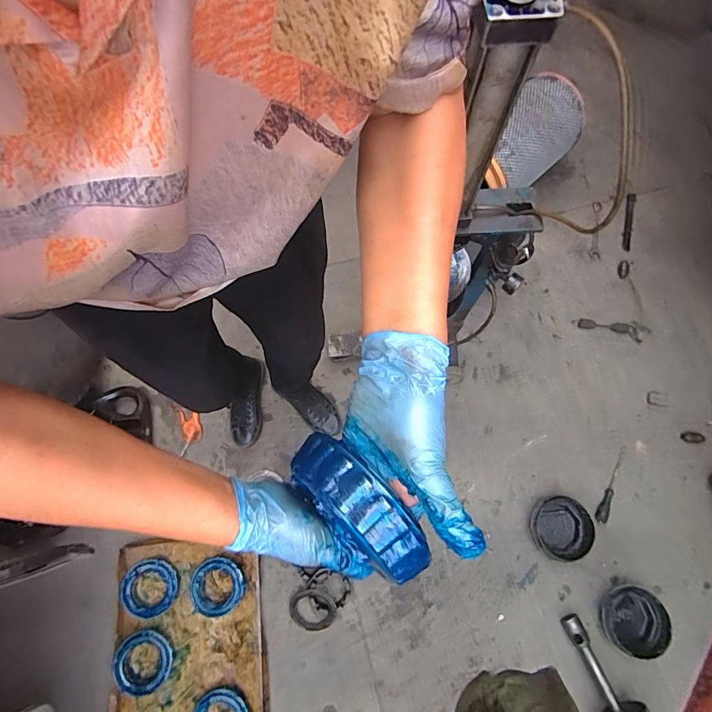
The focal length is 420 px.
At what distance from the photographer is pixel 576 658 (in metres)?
1.086

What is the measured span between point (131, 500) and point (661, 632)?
135.9cm

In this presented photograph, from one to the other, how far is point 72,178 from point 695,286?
73.03 inches

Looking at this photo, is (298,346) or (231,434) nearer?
(298,346)

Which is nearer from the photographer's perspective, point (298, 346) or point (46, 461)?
point (46, 461)

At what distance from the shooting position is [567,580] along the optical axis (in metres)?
1.143

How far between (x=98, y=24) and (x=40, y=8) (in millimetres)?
17

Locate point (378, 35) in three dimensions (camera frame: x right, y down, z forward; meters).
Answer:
(0.011, -0.151, 0.198)

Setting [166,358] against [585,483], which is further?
[585,483]

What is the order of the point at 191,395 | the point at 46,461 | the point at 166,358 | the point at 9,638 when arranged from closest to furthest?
1. the point at 46,461
2. the point at 166,358
3. the point at 191,395
4. the point at 9,638

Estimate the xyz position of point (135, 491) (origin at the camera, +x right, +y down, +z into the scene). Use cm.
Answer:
(-15.8, 9.7, 29.9)

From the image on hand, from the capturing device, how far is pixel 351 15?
183 millimetres

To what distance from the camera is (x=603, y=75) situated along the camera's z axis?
1.657m

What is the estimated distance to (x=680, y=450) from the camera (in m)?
1.249

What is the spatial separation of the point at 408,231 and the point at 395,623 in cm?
114.4

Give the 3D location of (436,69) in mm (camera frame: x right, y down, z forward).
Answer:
(51, -183, 268)

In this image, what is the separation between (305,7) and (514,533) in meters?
1.287

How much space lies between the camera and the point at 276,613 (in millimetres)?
1120

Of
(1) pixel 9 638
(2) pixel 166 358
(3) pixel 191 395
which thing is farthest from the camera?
(1) pixel 9 638

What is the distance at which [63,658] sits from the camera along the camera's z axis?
1127mm

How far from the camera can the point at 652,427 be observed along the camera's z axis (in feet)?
4.179

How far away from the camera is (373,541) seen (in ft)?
0.958

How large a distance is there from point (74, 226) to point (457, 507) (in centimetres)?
26.5
